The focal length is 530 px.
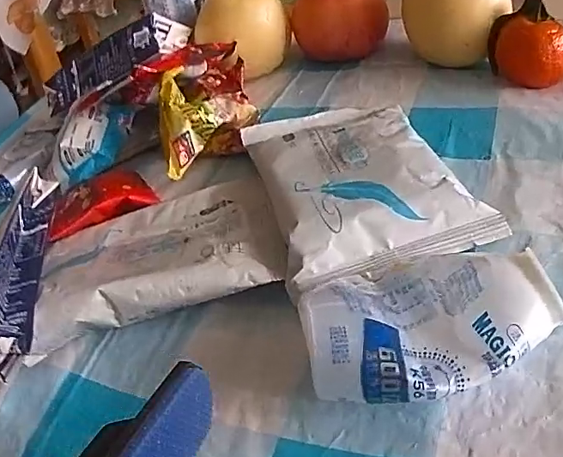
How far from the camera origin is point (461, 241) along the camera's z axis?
0.211 metres

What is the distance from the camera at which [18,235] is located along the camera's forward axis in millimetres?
244

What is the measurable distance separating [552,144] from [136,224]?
9.11 inches

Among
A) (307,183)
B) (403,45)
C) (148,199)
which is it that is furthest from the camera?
(403,45)

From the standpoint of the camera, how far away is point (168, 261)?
9.18 inches

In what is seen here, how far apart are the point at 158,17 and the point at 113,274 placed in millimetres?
220

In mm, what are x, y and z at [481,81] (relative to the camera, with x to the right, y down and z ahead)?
(132, -101, 329)

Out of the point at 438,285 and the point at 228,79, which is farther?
the point at 228,79

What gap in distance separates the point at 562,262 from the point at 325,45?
25.9 centimetres

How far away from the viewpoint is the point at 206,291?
0.721 ft

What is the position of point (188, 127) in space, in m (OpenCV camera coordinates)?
(-0.055, -0.057, 0.298)

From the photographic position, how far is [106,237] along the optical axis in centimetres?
27.4

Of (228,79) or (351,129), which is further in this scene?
(228,79)

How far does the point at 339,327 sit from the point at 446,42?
24.8 centimetres

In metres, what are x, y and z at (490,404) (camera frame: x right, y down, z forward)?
(0.069, 0.061, 0.162)

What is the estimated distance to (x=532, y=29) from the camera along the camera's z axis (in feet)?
0.949

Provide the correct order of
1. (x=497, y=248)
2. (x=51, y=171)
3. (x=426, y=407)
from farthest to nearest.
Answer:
(x=51, y=171)
(x=497, y=248)
(x=426, y=407)

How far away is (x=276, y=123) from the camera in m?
0.313

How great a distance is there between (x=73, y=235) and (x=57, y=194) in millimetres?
32

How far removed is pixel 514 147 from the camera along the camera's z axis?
266 mm

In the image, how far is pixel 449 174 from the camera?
23.7 centimetres
